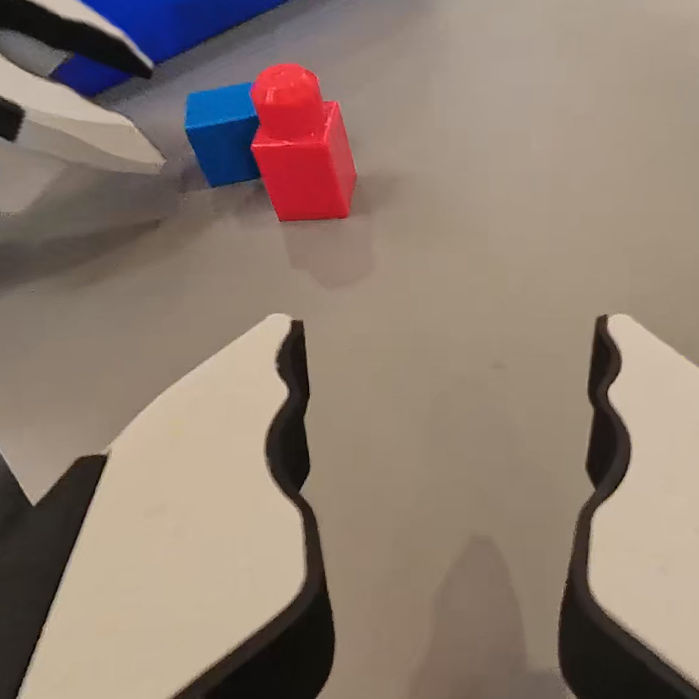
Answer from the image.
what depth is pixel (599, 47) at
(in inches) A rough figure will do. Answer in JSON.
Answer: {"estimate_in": 14}
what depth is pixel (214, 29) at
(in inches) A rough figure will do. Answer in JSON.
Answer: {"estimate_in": 17}
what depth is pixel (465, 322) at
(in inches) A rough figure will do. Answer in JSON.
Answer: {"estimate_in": 10}
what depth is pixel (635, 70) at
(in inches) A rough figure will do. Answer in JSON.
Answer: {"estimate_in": 13}
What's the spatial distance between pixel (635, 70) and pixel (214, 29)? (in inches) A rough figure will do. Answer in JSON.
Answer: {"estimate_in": 10}
